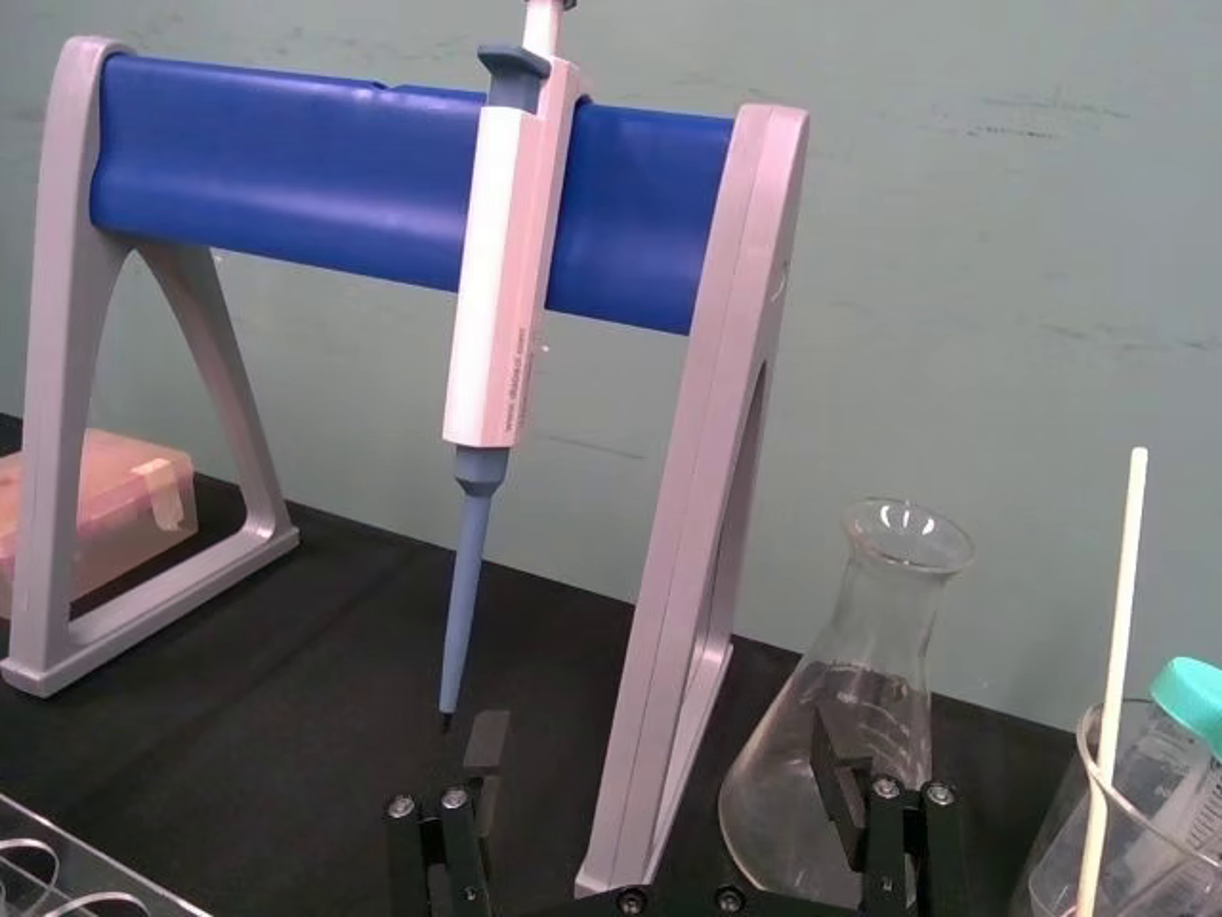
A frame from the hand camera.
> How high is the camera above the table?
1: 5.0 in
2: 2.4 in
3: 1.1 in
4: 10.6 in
4
